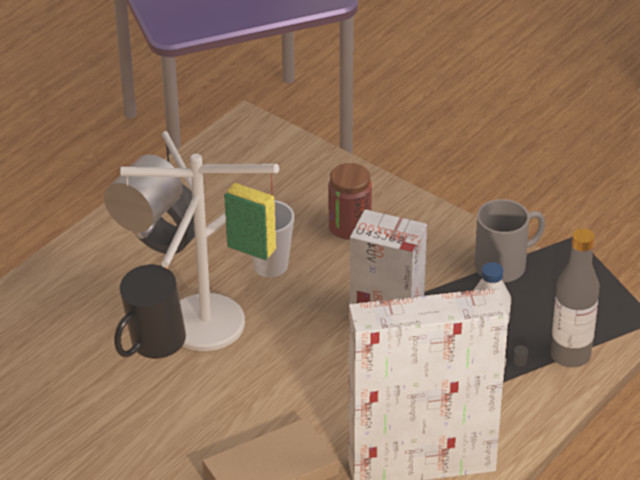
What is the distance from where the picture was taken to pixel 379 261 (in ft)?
9.54

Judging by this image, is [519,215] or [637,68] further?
[637,68]

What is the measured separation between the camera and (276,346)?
2.97 m

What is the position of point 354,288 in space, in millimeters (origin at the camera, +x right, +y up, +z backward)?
(51, -72, -2960)

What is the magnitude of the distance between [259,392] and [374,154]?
160.6 cm

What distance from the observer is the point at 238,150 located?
10.866ft

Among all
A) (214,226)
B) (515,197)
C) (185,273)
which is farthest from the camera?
(515,197)

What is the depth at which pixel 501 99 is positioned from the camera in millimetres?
4581

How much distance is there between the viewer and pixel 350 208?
121.76 inches

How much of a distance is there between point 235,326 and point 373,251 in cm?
24.5

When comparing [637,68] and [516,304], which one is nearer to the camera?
[516,304]

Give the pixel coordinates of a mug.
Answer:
(142, 197)

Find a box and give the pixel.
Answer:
(276,457)

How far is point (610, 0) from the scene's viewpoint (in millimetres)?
4874

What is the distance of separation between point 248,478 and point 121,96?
2.01 metres

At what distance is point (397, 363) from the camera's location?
2608mm

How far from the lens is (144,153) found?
174.85 inches

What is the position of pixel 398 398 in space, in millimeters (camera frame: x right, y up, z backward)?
(104, -210, -2652)

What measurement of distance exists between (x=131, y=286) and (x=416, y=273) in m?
0.47
